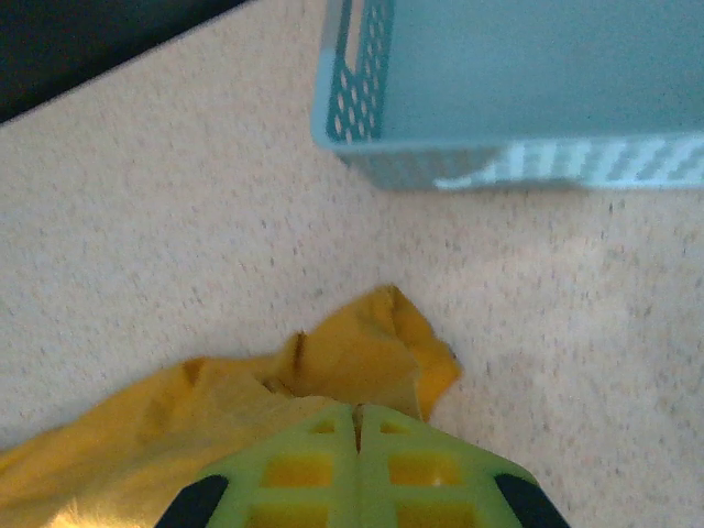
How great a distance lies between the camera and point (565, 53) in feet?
0.926

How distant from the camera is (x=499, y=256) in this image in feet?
0.899

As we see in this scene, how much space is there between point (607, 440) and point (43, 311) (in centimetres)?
46.1

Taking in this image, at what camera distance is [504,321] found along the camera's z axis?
0.870 feet

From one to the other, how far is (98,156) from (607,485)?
48.3 centimetres

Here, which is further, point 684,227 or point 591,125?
point 591,125

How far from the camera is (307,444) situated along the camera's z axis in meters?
0.073

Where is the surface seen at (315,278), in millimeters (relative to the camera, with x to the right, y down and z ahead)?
(-28, 8, 313)

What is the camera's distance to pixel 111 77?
43.1 cm

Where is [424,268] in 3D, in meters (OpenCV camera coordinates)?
(0.047, 0.000, 0.288)

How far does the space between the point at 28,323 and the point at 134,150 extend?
19.1cm

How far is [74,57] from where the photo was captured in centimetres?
43.2

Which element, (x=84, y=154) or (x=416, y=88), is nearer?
(x=416, y=88)

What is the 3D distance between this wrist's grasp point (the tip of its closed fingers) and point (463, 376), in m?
0.188

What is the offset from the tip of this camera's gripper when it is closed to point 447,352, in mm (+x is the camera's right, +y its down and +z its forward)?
(56, 17, 173)

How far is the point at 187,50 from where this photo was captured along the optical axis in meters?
0.404

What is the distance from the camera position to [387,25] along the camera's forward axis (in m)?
0.321

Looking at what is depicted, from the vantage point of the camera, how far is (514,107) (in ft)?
0.942

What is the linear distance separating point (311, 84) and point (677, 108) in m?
0.252

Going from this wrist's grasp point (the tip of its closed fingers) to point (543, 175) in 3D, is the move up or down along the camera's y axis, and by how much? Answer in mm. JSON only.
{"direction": "up", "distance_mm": 88}

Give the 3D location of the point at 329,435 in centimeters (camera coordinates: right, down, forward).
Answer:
(-0.4, 3.0, 7.7)

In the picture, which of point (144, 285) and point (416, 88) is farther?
point (144, 285)

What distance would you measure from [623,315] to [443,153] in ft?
0.458

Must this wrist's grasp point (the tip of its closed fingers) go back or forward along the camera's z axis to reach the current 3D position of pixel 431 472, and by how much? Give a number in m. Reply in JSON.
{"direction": "back", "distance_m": 0.021}

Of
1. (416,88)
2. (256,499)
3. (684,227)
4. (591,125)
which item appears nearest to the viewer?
(256,499)

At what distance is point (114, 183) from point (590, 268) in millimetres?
400

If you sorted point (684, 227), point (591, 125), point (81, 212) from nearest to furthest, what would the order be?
point (684, 227), point (591, 125), point (81, 212)
